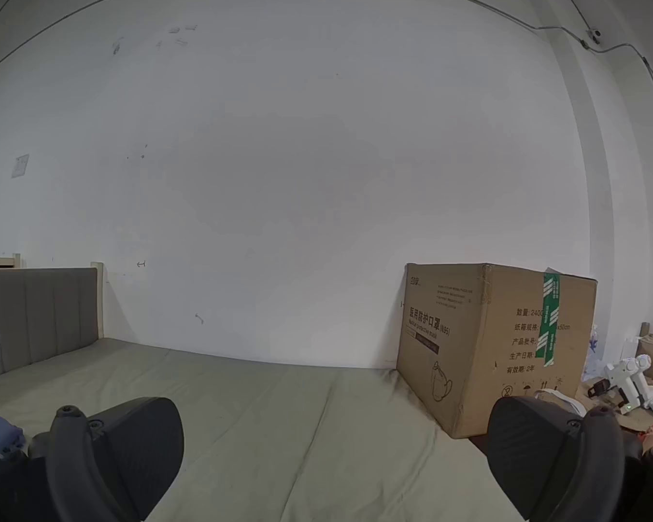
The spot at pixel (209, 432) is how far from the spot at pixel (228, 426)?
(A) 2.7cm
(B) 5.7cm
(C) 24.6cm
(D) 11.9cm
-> B
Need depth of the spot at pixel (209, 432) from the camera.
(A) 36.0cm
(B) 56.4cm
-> B
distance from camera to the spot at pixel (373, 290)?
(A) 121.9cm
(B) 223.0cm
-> A
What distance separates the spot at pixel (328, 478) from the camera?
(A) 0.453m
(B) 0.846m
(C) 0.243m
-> A
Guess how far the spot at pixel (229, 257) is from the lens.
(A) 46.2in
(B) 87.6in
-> A
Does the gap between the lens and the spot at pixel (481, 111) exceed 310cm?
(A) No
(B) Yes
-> A
